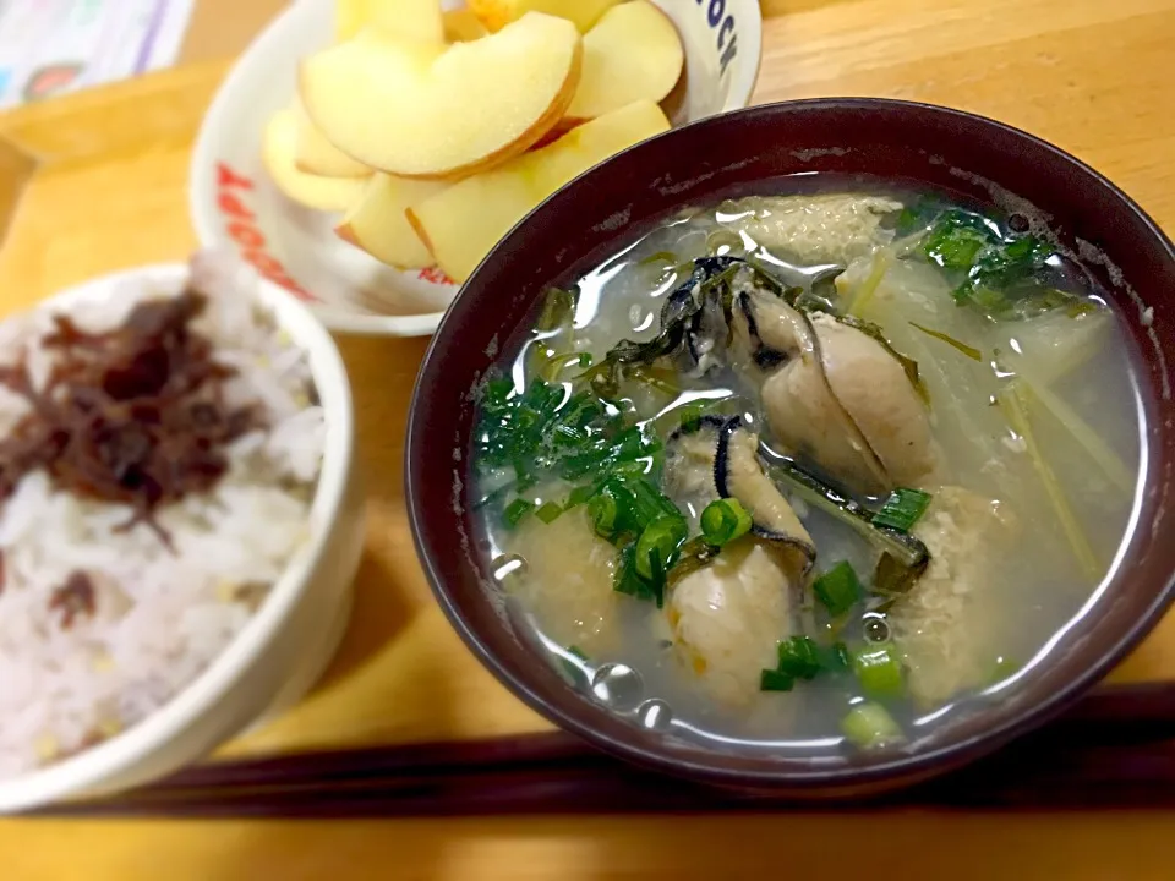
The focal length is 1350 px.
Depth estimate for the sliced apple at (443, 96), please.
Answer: 10.7 inches, roughly.
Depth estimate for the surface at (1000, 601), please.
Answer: 8.4 inches, roughly.
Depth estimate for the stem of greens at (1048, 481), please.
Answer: 8.8 inches, roughly.
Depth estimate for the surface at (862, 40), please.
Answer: 12.0 inches, roughly.
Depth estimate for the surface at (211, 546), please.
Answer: 8.1 inches, roughly.
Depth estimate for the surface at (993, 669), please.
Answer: 8.1 inches, roughly.
